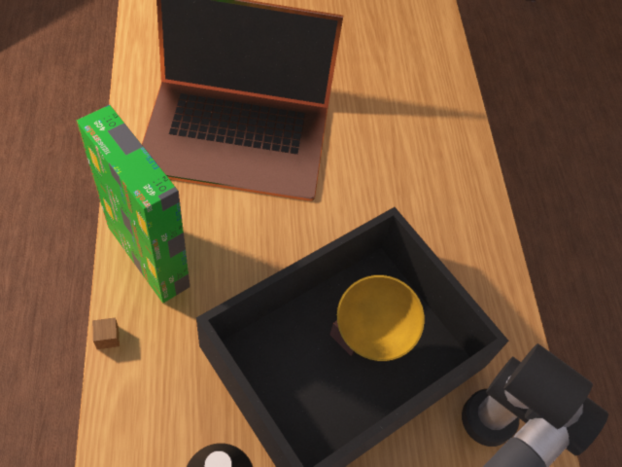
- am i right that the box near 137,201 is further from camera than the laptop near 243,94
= No
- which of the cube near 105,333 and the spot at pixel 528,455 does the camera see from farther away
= cube near 105,333
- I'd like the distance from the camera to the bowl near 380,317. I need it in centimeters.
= 115.9
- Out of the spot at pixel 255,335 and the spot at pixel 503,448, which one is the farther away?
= spot at pixel 255,335
